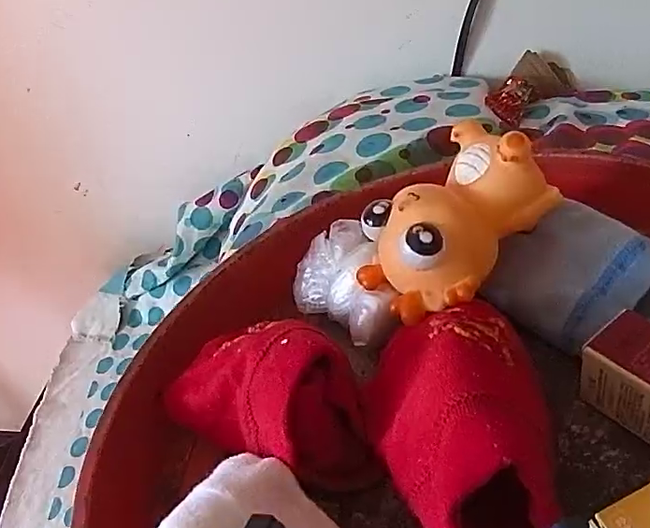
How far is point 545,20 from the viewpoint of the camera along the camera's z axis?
403 millimetres

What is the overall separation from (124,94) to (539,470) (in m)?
0.54

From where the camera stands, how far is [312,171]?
38.0 cm

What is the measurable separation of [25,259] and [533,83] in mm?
678

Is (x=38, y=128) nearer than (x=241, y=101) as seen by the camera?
No

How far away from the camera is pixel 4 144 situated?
24.38 inches

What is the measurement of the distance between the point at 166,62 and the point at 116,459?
408 millimetres

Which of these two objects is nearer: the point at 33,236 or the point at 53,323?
the point at 33,236

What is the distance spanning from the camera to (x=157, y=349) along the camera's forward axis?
25.0 centimetres

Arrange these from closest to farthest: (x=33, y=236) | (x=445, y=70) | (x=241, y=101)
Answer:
(x=445, y=70), (x=241, y=101), (x=33, y=236)

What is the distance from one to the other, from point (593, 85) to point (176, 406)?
398mm

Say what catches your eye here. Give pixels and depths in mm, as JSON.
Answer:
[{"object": "orange toy animal", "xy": [452, 231], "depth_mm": 199}, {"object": "crinkled plastic bag", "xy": [330, 286], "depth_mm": 254}, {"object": "grey-blue sock", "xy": [573, 278], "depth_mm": 211}]

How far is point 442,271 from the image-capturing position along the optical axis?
20.0cm

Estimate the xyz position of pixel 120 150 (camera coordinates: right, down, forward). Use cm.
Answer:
(-22.2, -12.8, 58.9)

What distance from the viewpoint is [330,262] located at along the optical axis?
261mm

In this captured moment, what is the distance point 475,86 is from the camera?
0.42 metres

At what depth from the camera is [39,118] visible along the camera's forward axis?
1.917 ft

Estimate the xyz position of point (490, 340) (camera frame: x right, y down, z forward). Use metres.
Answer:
(0.054, 0.024, 0.180)
